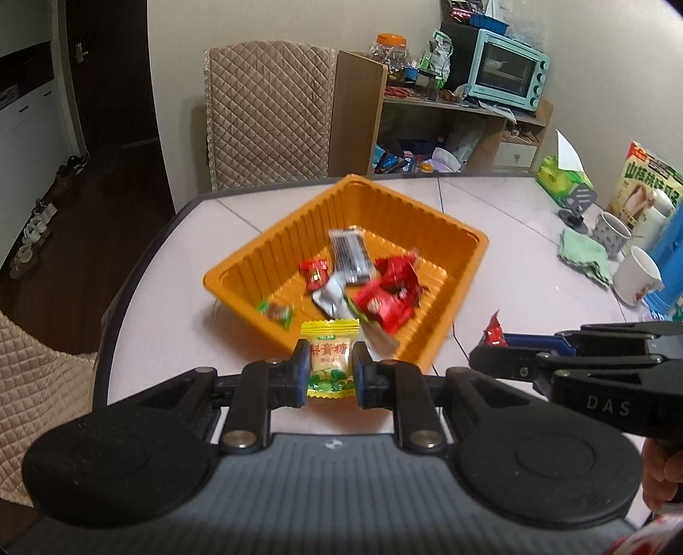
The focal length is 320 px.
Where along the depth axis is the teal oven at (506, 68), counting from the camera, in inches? 38.9 inches
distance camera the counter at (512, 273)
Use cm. 42.8 centimetres
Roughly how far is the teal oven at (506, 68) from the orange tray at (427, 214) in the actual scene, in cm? 113.8 centimetres
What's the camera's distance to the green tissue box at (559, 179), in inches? 23.9 inches
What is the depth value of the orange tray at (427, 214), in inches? 15.7 inches
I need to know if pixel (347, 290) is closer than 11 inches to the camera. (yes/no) no
